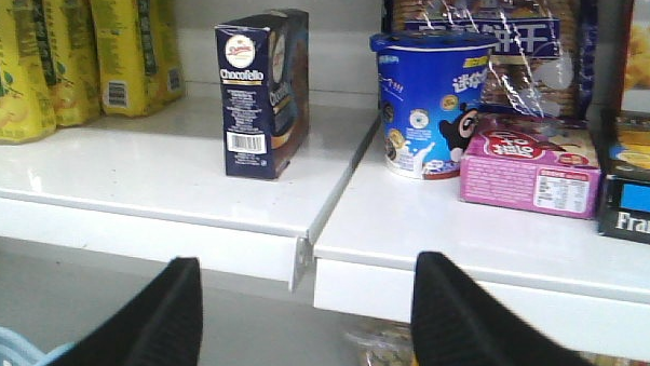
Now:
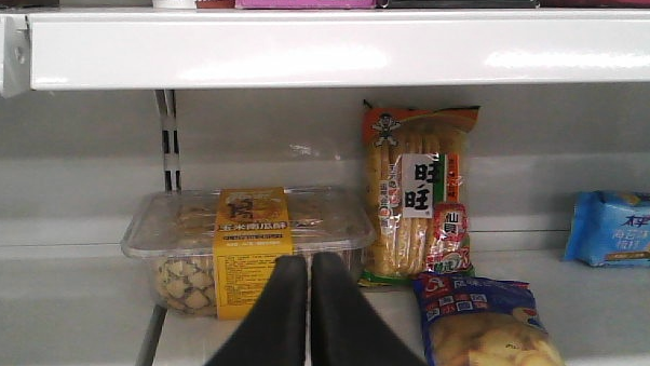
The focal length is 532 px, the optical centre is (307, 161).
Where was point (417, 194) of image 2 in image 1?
hidden
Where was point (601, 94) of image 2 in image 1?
out of view
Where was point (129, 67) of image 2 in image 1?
[375, 302]
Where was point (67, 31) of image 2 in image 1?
[335, 270]
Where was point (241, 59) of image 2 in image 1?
hidden
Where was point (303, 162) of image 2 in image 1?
hidden
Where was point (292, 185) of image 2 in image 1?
hidden
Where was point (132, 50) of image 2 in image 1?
[378, 290]
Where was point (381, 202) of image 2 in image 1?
hidden
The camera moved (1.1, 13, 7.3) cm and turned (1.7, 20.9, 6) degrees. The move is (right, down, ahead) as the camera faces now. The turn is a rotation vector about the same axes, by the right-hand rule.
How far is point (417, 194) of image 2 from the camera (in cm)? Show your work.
In image 1: hidden, so can't triangulate
Estimated depth ≈ 58.1 cm
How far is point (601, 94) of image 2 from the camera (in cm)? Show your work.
In image 1: out of view, so can't triangulate
Estimated depth ≈ 63.8 cm
